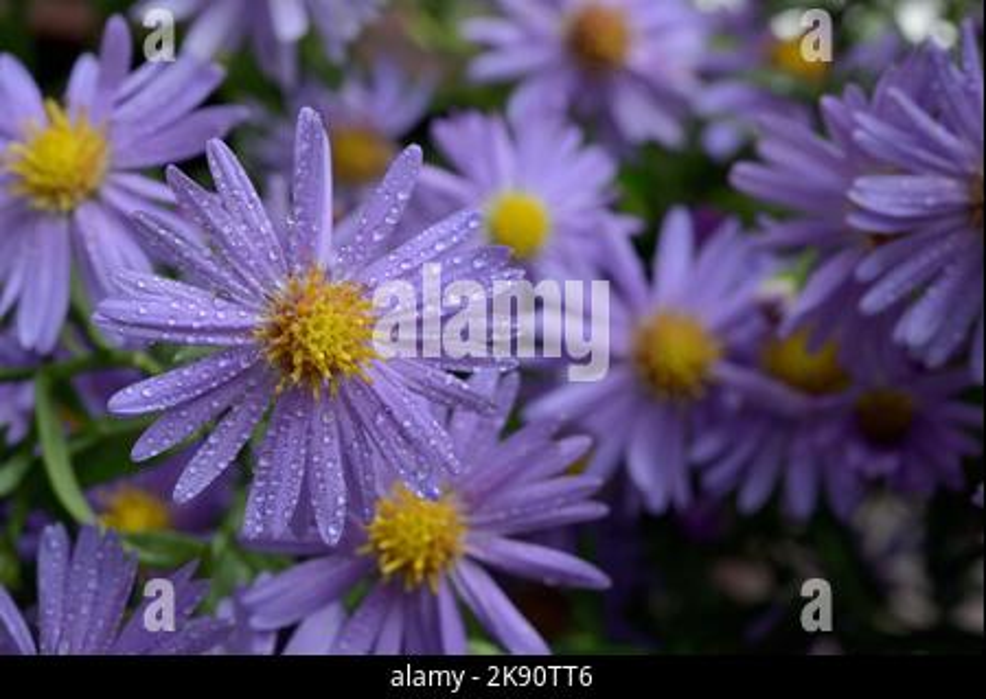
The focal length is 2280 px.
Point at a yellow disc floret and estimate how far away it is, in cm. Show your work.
Pixel: (318, 331)
Edge pixels: (283, 386), (349, 283)
Apparent size = √((349 − 283)² + (386 − 283)²) = 122 px
True size ≈ 1.1 cm
Depth = focal length × true size ÷ apparent size = 2280 × 1.1 ÷ 122 = 20.6 cm
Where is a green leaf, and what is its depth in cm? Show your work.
Pixel: (58, 454)
Edge pixels: (38, 375), (79, 522)
Apparent size = √((79 − 38)² + (522 − 375)²) = 153 px
True size ≈ 1.5 cm
Depth = focal length × true size ÷ apparent size = 2280 × 1.5 ÷ 153 = 22.4 cm
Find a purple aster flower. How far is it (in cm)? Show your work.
Pixel: (299, 338)
Edge pixels: (303, 110), (325, 540)
Apparent size = √((325 − 303)² + (540 − 110)²) = 431 px
True size ≈ 3.9 cm
Depth = focal length × true size ÷ apparent size = 2280 × 3.9 ÷ 431 = 20.6 cm
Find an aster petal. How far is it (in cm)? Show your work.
Pixel: (182, 382)
Edge pixels: (110, 410), (257, 356)
Apparent size = √((257 − 110)² + (410 − 356)²) = 157 px
True size ≈ 1.4 cm
Depth = focal length × true size ÷ apparent size = 2280 × 1.4 ÷ 157 = 20.3 cm
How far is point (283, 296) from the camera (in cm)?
21.0
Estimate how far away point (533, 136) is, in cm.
28.0
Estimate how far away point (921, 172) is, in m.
0.239
